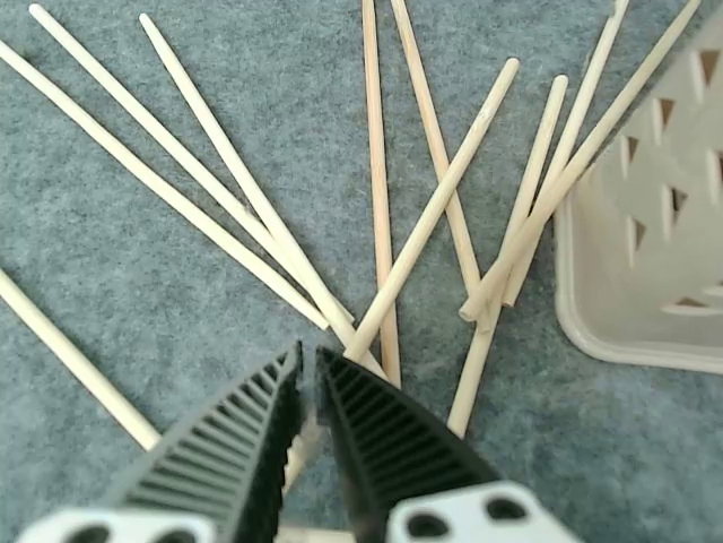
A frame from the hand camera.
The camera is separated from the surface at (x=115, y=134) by 20.2 cm.
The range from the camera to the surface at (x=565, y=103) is 21.2 cm.
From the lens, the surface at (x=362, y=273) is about 18.4 cm away.
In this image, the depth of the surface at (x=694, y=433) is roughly 16.5 cm.
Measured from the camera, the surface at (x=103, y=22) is 22.2 cm away.
